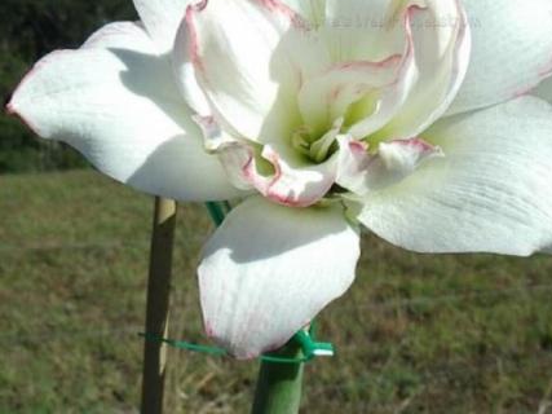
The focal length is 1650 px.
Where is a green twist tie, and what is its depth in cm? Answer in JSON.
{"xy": [273, 357], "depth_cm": 53.7}
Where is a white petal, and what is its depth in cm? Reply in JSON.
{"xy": [494, 188], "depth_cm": 48.9}
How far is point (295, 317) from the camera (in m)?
0.463
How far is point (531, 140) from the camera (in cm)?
50.0
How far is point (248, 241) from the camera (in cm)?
48.2
